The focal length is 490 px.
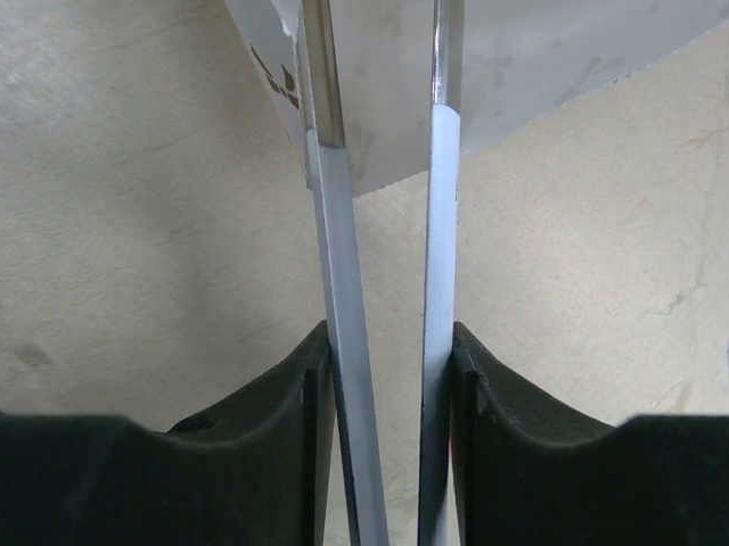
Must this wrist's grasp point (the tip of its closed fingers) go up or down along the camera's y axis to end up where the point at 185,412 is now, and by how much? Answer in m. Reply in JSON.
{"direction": "down", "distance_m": 0.031}

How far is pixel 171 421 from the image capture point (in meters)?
0.174

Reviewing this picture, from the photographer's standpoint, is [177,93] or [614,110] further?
[614,110]

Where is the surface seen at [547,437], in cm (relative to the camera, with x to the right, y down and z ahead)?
(2.5, 2.2, 6.4)

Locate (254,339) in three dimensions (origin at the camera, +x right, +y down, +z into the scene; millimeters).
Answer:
(-40, 24, 183)

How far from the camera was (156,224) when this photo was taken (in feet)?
0.550

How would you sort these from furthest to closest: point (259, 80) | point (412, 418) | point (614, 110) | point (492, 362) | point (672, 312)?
point (672, 312) → point (614, 110) → point (412, 418) → point (259, 80) → point (492, 362)

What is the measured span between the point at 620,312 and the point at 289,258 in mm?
187

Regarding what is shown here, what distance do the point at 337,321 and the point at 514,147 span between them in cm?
14.8

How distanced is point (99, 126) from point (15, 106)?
2.2 cm

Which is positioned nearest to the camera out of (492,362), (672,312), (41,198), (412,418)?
(492,362)

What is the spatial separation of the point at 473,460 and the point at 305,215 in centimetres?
11.9

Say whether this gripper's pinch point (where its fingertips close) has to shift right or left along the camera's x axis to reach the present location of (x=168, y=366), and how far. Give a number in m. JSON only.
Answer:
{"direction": "left", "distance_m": 0.076}

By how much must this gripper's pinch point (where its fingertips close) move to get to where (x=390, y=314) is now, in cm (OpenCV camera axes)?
(0.2, -0.1, 5.6)

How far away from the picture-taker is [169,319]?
0.171 metres

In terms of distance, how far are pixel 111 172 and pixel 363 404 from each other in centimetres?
11.0

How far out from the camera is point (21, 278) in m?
0.154

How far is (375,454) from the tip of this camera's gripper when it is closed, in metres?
0.039

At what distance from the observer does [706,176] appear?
0.932 feet

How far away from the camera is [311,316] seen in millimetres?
192

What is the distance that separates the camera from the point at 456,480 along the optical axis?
0.117 metres

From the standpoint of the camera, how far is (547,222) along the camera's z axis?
9.28 inches

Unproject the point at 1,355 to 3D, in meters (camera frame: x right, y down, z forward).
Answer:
(-0.109, 0.025, 0.153)

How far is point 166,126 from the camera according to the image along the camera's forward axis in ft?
0.546

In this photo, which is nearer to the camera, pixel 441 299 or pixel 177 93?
pixel 441 299

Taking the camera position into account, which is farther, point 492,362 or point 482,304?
point 482,304

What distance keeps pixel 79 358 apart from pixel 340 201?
0.105 metres
